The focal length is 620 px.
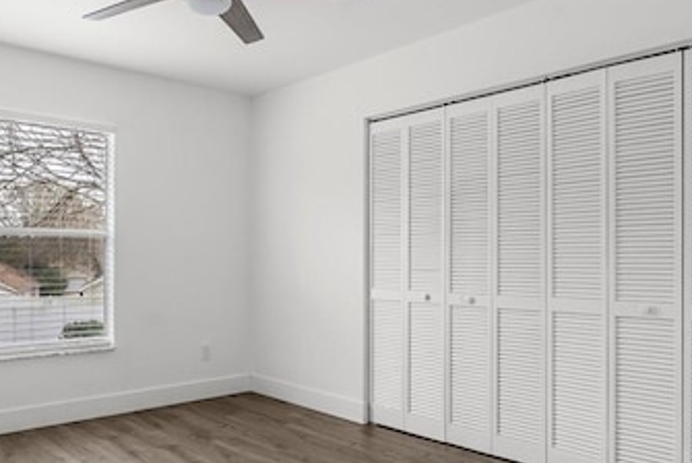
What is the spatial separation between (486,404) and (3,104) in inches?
144

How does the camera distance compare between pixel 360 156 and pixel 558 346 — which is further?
pixel 360 156

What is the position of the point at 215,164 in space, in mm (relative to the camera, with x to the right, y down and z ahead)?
(-1124, -570, 5179)

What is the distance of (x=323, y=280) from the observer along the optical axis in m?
4.77

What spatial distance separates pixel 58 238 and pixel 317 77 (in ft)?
7.57

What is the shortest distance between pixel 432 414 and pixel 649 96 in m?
2.23

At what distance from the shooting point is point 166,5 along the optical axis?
3378 millimetres

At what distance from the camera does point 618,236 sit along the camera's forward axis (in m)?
3.36

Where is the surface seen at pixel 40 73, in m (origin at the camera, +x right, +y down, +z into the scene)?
(-2.15, -1.11, 4.12)

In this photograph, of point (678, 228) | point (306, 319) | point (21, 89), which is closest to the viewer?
point (678, 228)

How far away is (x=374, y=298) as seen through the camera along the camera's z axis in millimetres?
4475

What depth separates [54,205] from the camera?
4200mm

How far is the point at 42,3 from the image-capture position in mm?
3298

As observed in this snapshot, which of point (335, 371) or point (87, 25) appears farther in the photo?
point (335, 371)

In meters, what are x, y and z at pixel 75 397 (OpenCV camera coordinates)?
(-1.96, 1.20, 4.23)

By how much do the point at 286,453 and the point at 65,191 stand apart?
241 centimetres

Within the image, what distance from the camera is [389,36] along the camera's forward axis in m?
4.07

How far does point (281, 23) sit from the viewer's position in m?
3.75

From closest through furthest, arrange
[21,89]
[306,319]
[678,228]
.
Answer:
[678,228], [21,89], [306,319]

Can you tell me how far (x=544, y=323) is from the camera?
361 centimetres

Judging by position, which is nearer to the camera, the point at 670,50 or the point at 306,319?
the point at 670,50

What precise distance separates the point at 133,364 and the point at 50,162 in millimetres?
1635

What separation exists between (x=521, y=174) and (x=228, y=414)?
8.71ft
